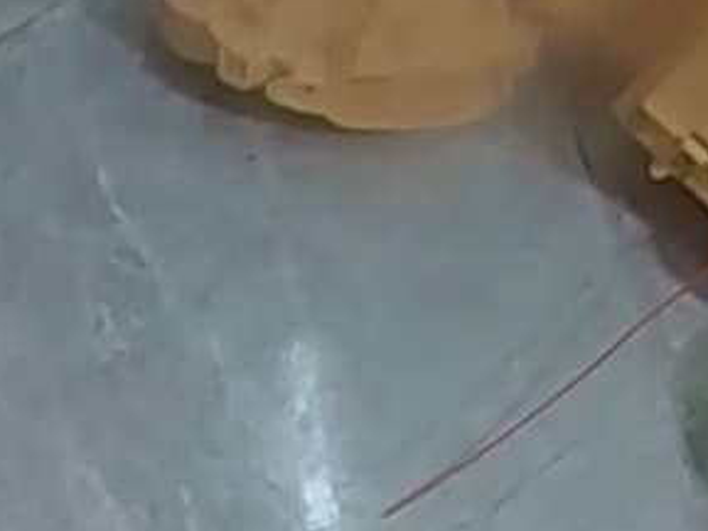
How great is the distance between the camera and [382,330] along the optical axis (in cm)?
39.7

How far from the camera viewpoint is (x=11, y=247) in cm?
39.5

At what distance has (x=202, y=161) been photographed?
0.419 m

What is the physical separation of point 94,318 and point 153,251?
0.026 metres

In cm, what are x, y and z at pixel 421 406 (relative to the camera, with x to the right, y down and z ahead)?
(1.7, 3.6, 38.5)

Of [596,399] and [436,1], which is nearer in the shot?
[596,399]

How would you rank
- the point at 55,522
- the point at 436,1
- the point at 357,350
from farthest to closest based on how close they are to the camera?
the point at 436,1 > the point at 357,350 > the point at 55,522

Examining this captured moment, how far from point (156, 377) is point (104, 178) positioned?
2.48 inches

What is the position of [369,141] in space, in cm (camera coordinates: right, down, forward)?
(0.5, -3.6, 42.7)

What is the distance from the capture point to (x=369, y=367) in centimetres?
39.1

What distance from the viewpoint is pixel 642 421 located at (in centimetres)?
38.5

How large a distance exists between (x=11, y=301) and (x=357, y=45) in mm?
119

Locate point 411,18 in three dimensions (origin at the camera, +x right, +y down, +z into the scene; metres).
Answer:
(0.017, -0.071, 0.429)

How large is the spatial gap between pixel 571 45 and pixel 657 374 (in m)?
0.100

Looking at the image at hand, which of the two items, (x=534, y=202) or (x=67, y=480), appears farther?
(x=534, y=202)

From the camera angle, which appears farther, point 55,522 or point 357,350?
point 357,350

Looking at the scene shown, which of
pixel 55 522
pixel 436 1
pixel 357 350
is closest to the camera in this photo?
pixel 55 522

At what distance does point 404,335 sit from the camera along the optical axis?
15.68 inches

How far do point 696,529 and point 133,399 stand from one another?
14.3cm

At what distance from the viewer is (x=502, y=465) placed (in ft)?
1.236

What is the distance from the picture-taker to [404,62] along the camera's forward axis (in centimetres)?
42.4

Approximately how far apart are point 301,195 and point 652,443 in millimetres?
116

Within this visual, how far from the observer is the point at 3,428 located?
0.368 meters
